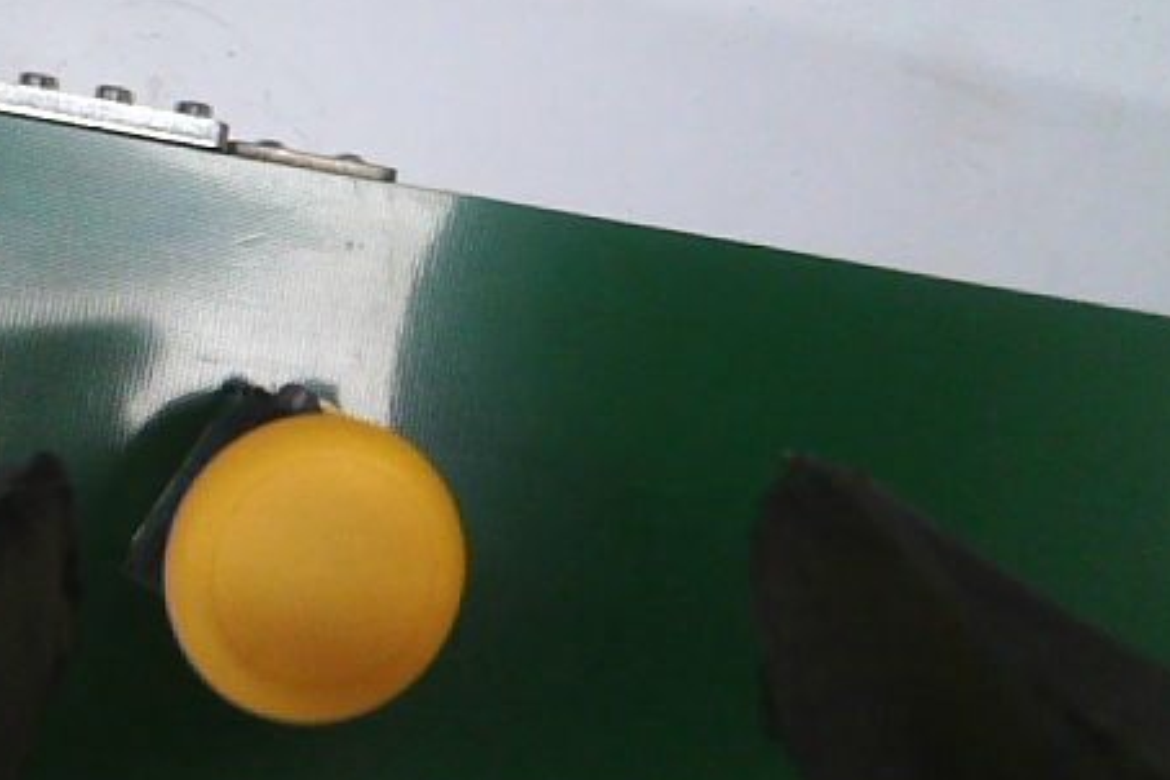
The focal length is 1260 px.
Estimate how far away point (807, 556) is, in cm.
10.8
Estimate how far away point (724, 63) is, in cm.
33.4
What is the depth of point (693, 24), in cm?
33.3
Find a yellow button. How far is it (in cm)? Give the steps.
Position in the image: (318, 538)
Endpoints: (313, 414), (313, 721)
Size in the image = 721 - 414 = 307 px
Real size ≈ 3.9 cm
Depth = focal length * real size / size in the image = 1260 * 3.9 / 307 = 16.0 cm
